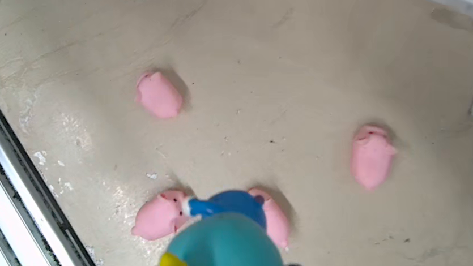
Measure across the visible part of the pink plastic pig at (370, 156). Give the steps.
Actual size ≈ 4.6 cm
Edge pixels: (361, 184), (380, 128)
Apparent size = √((380 − 361)² + (184 − 128)²) = 59 px
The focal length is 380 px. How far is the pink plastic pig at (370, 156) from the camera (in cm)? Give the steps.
Depth = focal length × actual size ÷ apparent size = 380 × 4.6 ÷ 59 = 29.6 cm
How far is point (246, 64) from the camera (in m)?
0.352
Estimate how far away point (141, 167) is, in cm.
34.7
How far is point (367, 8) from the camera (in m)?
0.350
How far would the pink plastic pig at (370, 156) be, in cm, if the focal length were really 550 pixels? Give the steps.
Depth = focal length × actual size ÷ apparent size = 550 × 4.6 ÷ 59 = 42.9 cm
